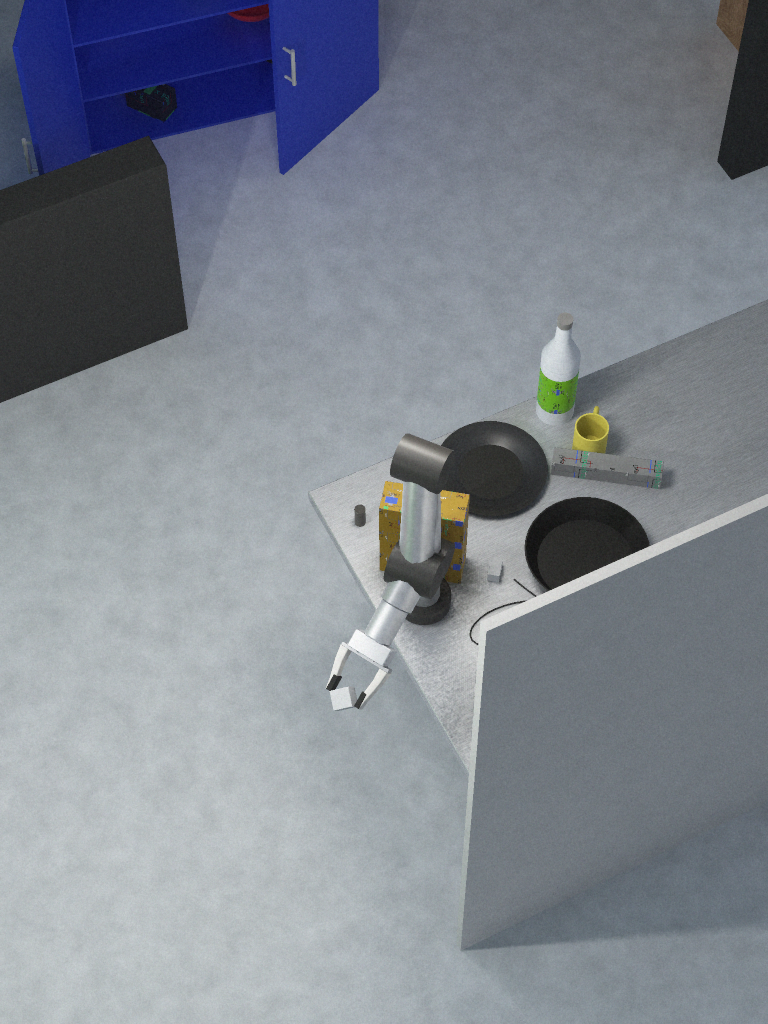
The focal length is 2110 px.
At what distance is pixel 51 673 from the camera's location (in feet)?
15.893

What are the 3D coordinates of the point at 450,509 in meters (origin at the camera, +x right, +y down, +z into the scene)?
(0.122, -0.005, 3.859)

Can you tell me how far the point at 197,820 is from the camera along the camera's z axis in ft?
15.254

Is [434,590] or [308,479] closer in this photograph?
[434,590]

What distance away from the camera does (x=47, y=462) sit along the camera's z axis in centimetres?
515.3

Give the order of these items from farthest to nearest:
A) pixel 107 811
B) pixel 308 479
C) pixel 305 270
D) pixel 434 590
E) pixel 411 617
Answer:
pixel 305 270
pixel 308 479
pixel 107 811
pixel 411 617
pixel 434 590

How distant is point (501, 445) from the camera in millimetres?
4198

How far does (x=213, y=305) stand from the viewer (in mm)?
5409

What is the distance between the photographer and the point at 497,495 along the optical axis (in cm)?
413.6

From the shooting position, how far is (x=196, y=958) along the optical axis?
448.1cm

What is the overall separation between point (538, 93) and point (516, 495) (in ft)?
6.602

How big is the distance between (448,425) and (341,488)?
1099 millimetres

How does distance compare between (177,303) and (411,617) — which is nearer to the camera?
(411,617)

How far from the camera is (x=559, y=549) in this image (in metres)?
4.070

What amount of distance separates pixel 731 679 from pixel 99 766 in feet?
4.964

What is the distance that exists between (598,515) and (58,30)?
2.010 meters

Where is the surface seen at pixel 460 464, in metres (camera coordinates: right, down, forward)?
(0.151, -0.094, 4.175)

